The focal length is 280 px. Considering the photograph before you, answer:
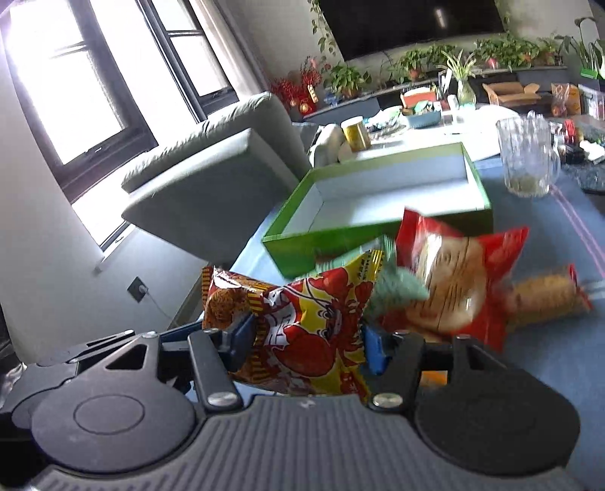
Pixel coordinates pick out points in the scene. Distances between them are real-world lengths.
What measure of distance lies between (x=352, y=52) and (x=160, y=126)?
5.587ft

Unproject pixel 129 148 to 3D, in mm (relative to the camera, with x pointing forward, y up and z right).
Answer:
(1175, 534, -908)

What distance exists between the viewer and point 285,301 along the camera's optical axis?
0.422 ft

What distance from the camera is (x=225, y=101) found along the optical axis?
2.018 metres

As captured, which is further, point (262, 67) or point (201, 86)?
point (262, 67)

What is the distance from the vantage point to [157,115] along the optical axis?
1.418m

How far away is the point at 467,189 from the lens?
36.7 cm

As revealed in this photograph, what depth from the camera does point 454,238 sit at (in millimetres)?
195

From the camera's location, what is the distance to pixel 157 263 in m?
1.186

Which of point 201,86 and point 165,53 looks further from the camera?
point 201,86

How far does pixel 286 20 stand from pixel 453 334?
272.1 cm

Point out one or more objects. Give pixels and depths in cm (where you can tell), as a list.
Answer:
- pale green packet [401,291]: 19.8 cm
- biscuit pack [544,294]: 17.2 cm
- glass pitcher [529,158]
- red snack bag [453,279]: 18.9 cm
- open green box [295,249]: 34.0 cm
- grey armchair [211,181]: 63.3 cm

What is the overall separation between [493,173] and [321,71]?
2268 millimetres

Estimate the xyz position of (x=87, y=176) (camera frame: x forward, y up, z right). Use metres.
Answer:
(0.944, 0.333, -0.973)

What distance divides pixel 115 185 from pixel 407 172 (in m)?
1.292

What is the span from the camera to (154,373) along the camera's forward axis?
0.063 m

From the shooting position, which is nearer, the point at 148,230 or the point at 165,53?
the point at 148,230

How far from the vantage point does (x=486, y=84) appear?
1.630 meters
